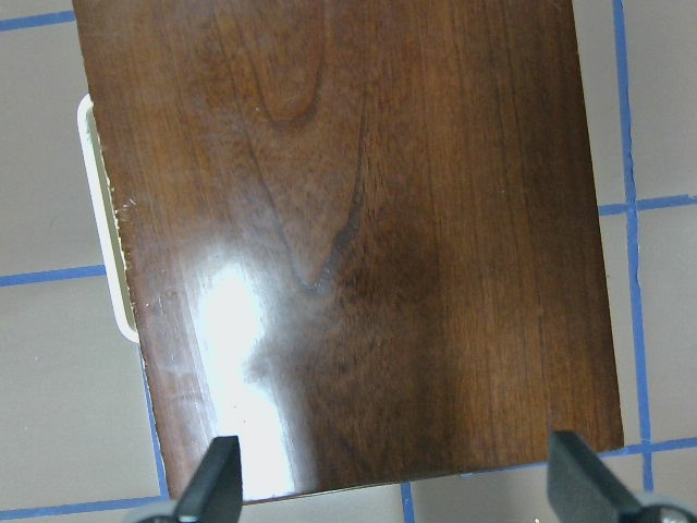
* **nearest pick (the spot at (212, 135), the spot at (11, 163)):** The spot at (212, 135).
* **closest between the spot at (661, 23) and the spot at (258, 441):** The spot at (258, 441).
* **closer one (the spot at (175, 84), the spot at (14, 275)):** The spot at (175, 84).
* **the spot at (646, 140) distance to camera:** 472 millimetres.
* **Euclidean distance the spot at (661, 23) to the spot at (14, 275):** 662 millimetres.
